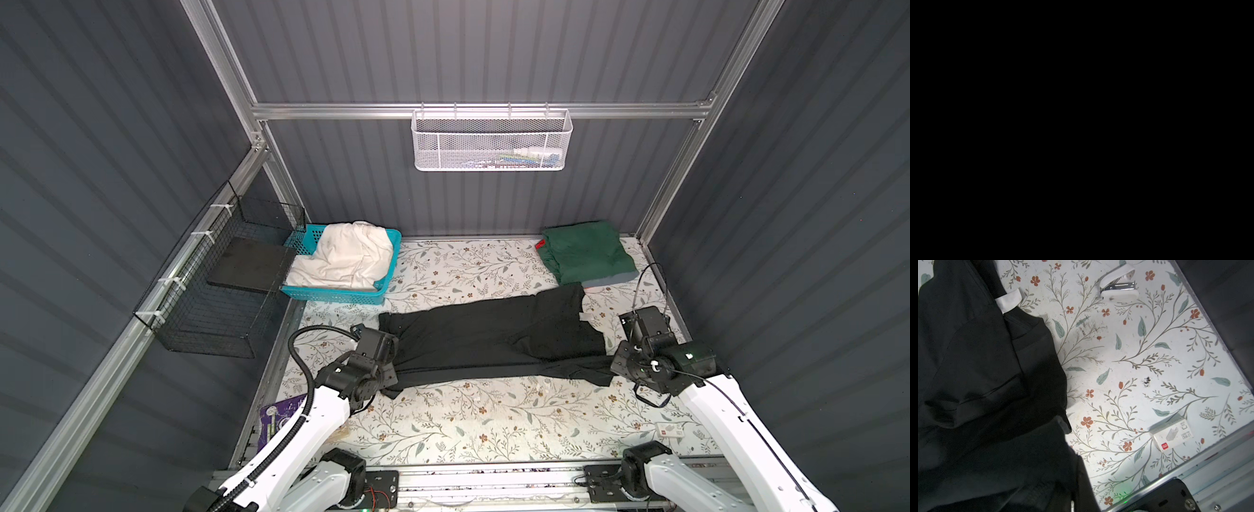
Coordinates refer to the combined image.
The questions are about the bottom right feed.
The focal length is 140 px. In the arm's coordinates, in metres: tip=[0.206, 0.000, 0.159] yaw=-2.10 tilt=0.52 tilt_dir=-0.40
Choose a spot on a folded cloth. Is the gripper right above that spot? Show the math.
Folded cloth: at (967, 390)
Where the gripper would land: (1079, 418)
Offset right in the image ≈ -0.190 m
Offset up in the image ≈ 0.044 m
Image right, in the arm's axes = (cos(yaw), sin(yaw)) = (cos(-2.10), sin(-2.10)) = (-0.505, -0.863)
Image up, in the arm's axes = (-sin(yaw), cos(yaw)) = (0.863, -0.505)
Move = offset right × image right + offset up × image up = -0.190 × (-0.505, -0.863) + 0.044 × (0.863, -0.505) = (0.134, 0.142) m
Goal = tip + move = (0.206, 0.000) + (0.134, 0.142) = (0.340, 0.142) m
Length of the move = √(0.134² + 0.142²) = 0.195 m
Lined up (within 0.02 m)? 0.195 ≥ 0.02, so no
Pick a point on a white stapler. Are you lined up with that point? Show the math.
White stapler: at (1119, 291)
Where the gripper would land: (1079, 418)
Offset right in the image ≈ 0.064 m
Offset up in the image ≈ 0.188 m
Image right, in the arm's axes = (cos(yaw), sin(yaw)) = (cos(-2.10), sin(-2.10)) = (-0.505, -0.863)
Image up, in the arm's axes = (-sin(yaw), cos(yaw)) = (0.863, -0.505)
Move = offset right × image right + offset up × image up = 0.064 × (-0.505, -0.863) + 0.188 × (0.863, -0.505) = (0.130, -0.150) m
Goal = tip + move = (0.206, 0.000) + (0.130, -0.150) = (0.336, -0.150) m
Length of the move = √(0.130² + (-0.150)²) = 0.198 m
Lined up (within 0.02 m)? 0.198 ≥ 0.02, so no
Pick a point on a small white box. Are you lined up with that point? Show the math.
Small white box: at (1171, 434)
Where the gripper would land: (1079, 418)
Offset right in the image ≈ 0.146 m
Offset up in the image ≈ -0.020 m
Image right, in the arm's axes = (cos(yaw), sin(yaw)) = (cos(-2.10), sin(-2.10)) = (-0.505, -0.863)
Image up, in the arm's axes = (-sin(yaw), cos(yaw)) = (0.863, -0.505)
Move = offset right × image right + offset up × image up = 0.146 × (-0.505, -0.863) + (-0.020) × (0.863, -0.505) = (-0.091, -0.116) m
Goal = tip + move = (0.206, 0.000) + (-0.091, -0.116) = (0.115, -0.116) m
Length of the move = √((-0.091)² + (-0.116)²) = 0.147 m
Lined up (within 0.02 m)? 0.147 ≥ 0.02, so no
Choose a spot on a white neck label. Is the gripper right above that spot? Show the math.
White neck label: at (1009, 301)
Where the gripper would land: (1079, 418)
Offset right in the image ≈ -0.120 m
Offset up in the image ≈ 0.190 m
Image right, in the arm's axes = (cos(yaw), sin(yaw)) = (cos(-2.10), sin(-2.10)) = (-0.505, -0.863)
Image up, in the arm's axes = (-sin(yaw), cos(yaw)) = (0.863, -0.505)
Move = offset right × image right + offset up × image up = -0.120 × (-0.505, -0.863) + 0.190 × (0.863, -0.505) = (0.225, 0.008) m
Goal = tip + move = (0.206, 0.000) + (0.225, 0.008) = (0.431, 0.008) m
Length of the move = √(0.225² + 0.008²) = 0.225 m
Lined up (within 0.02 m)? 0.225 ≥ 0.02, so no
